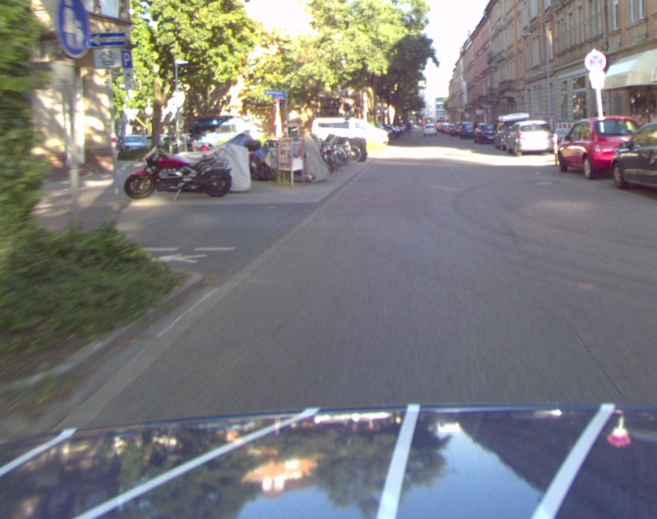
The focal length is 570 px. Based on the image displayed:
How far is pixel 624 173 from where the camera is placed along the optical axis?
35.7 feet

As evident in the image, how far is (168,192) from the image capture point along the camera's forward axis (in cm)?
1326

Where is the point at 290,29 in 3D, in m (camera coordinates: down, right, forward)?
(-20.30, -3.29, 49.01)

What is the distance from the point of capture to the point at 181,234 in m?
9.76

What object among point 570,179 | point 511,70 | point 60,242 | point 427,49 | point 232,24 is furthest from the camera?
point 511,70

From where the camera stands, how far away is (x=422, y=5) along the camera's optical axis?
1551 inches

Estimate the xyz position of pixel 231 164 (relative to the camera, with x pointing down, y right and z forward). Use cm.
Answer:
(-228, -220, 1393)

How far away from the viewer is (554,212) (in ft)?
31.9

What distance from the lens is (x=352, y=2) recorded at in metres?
38.7

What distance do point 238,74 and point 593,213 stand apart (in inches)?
1843

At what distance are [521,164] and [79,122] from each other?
15.7 meters

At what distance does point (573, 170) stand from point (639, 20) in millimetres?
11156

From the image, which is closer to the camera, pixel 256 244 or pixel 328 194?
pixel 256 244

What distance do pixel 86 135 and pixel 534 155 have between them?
17.9m

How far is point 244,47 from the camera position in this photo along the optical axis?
30.9 metres

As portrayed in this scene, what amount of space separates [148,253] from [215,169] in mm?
5857

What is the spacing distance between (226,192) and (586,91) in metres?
23.7

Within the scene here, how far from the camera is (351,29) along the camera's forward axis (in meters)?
39.3

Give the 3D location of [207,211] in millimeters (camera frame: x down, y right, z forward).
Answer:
(-1036, -2333, 12154)

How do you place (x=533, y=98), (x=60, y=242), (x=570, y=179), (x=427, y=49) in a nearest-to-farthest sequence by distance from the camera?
(x=60, y=242) → (x=570, y=179) → (x=427, y=49) → (x=533, y=98)

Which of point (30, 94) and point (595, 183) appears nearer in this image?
point (30, 94)

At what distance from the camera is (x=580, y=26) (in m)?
28.6

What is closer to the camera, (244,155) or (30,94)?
(30,94)
